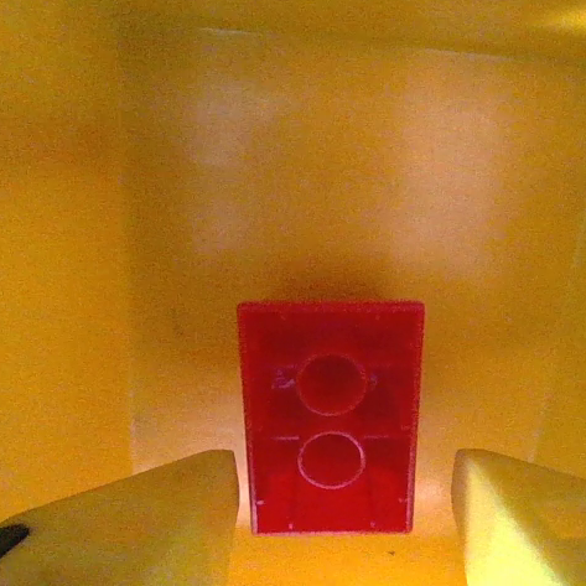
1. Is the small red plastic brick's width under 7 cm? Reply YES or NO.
YES
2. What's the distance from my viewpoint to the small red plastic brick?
9.2 cm
